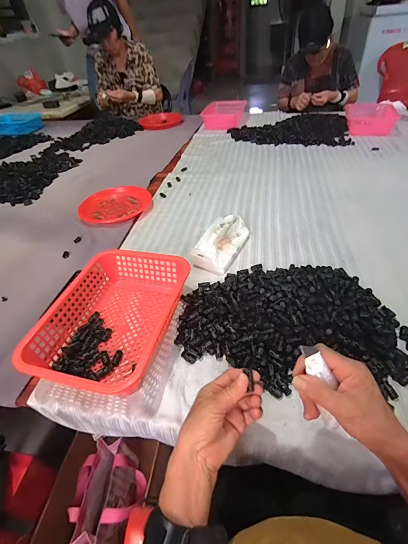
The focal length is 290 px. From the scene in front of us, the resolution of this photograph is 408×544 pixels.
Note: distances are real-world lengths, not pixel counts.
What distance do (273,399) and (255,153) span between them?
995 millimetres

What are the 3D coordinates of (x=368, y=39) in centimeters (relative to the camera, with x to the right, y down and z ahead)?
(115.4, -162.8, 206.7)

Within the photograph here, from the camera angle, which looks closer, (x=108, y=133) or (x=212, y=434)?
(x=212, y=434)

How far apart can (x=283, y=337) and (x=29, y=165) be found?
1168 millimetres

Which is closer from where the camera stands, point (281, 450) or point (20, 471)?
point (281, 450)

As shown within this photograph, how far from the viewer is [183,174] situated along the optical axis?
1.09 meters

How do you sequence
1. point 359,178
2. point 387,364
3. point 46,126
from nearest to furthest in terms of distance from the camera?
point 387,364 < point 359,178 < point 46,126

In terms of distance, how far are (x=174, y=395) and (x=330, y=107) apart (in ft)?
5.65

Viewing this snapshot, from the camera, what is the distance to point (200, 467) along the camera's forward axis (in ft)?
1.04

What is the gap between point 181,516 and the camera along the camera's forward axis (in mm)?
301

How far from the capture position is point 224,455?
1.093 feet

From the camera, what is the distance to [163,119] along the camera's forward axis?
159.1 centimetres

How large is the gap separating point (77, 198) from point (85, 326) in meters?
0.54

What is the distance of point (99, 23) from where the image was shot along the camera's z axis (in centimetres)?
144.0

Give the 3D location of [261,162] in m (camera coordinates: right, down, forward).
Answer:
(0.216, -0.409, 1.105)

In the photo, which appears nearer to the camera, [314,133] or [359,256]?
[359,256]

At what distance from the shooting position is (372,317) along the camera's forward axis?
0.53 m

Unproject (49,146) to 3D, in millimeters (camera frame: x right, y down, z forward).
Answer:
(-757, -612, 1441)

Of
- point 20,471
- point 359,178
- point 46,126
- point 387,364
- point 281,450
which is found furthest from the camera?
point 46,126

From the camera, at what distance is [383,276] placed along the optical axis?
2.024ft

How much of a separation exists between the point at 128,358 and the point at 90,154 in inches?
43.91

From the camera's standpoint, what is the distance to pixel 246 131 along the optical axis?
132.9 centimetres

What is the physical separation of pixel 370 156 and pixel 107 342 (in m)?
1.10
